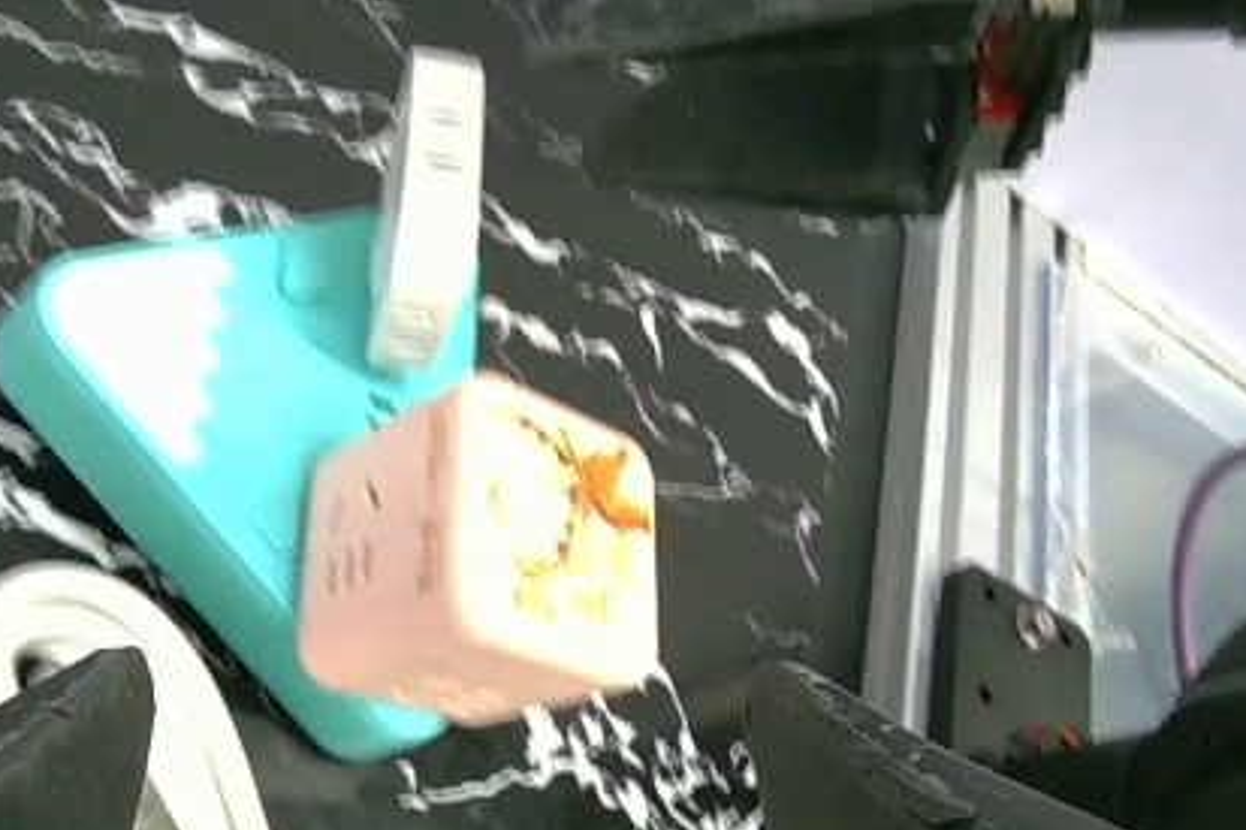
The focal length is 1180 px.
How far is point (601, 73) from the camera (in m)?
0.433
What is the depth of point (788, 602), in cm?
38.9
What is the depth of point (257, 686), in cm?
29.2
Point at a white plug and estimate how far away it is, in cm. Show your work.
Pixel: (417, 273)
Edges: (407, 368), (458, 55)
Size in pixels = √((458 − 407)² + (368 − 55)²) = 317 px
True size ≈ 7.2 cm
Depth = focal length × true size / size in pixels = 1180 × 7.2 / 317 = 26.8 cm
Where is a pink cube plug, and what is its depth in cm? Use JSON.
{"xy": [478, 559], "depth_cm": 22.1}
